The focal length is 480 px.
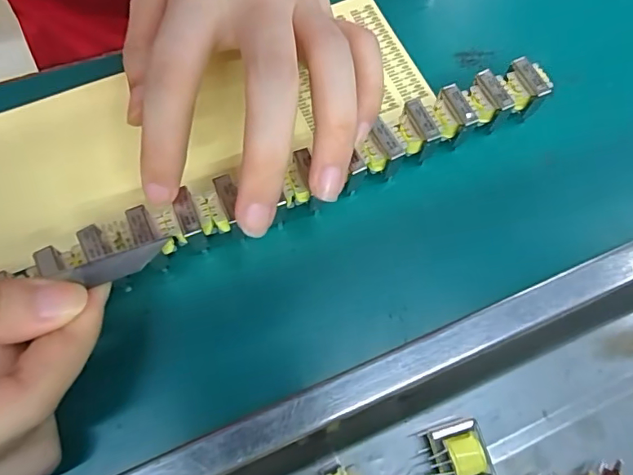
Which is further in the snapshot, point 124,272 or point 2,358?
point 124,272

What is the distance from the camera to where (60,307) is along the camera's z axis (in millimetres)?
144

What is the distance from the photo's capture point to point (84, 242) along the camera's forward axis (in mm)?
173

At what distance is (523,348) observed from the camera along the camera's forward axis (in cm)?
17.7

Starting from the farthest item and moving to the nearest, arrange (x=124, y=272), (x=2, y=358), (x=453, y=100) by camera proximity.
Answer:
(x=453, y=100), (x=124, y=272), (x=2, y=358)

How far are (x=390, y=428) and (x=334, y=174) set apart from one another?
3.68 inches

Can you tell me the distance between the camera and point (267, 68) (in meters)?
0.145

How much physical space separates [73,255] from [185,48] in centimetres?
8.3

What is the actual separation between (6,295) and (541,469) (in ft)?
0.597

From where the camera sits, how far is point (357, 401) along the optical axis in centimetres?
15.7

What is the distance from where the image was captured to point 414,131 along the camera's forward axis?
196mm

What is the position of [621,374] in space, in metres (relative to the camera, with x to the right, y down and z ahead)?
(0.115, 0.052, 0.181)

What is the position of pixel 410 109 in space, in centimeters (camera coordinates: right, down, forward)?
(3.9, -5.2, 19.7)

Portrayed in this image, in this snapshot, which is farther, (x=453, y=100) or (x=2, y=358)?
(x=453, y=100)

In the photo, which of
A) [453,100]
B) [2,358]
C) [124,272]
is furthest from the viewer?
[453,100]

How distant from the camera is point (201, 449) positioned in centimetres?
15.1

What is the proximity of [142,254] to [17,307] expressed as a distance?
0.134 feet

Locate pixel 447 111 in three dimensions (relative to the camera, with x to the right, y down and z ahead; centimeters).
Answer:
(5.4, -5.2, 20.0)

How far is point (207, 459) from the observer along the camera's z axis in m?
0.151

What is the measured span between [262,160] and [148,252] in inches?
2.13

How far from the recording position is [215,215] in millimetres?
181

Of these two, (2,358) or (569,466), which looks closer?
(2,358)

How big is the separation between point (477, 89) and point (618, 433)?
0.143 metres
